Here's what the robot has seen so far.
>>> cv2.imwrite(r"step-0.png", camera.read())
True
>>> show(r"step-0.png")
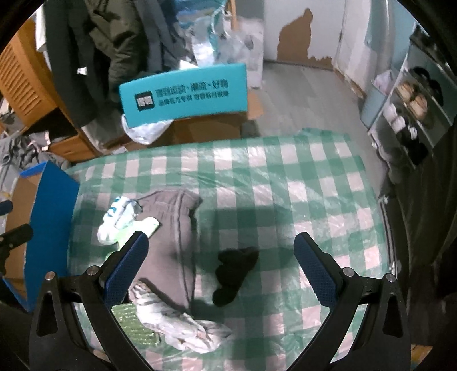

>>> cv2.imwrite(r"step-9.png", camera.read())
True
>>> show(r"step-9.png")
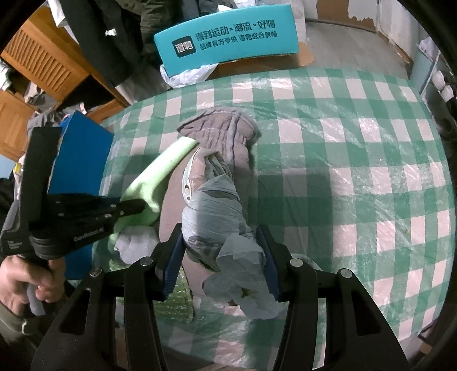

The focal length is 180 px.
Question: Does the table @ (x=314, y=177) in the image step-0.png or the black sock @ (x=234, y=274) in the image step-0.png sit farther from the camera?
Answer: The table.

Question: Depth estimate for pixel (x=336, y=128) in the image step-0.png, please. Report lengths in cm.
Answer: About 82.1 cm.

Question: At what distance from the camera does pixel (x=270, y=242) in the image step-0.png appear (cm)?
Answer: About 25.2 cm.

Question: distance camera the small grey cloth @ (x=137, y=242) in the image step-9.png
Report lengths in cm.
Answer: About 18.2 cm.

